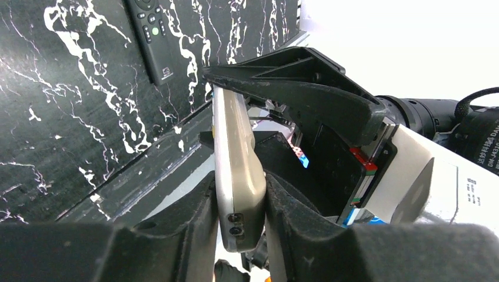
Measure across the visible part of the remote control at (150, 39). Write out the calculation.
Actual size ≈ 3.7 cm
Edge pixels: (139, 43), (166, 35)
Apparent size = √((166 − 139)² + (43 − 35)²) = 28 px
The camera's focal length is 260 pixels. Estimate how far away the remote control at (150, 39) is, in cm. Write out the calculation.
Distance from the camera = focal length × actual size / apparent size = 260 × 3.7 / 28 = 34.4 cm
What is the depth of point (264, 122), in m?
0.715
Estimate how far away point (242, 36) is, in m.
0.493
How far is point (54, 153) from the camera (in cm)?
29.0
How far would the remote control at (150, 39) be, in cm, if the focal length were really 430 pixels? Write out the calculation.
Distance from the camera = focal length × actual size / apparent size = 430 × 3.7 / 28 = 56.8 cm
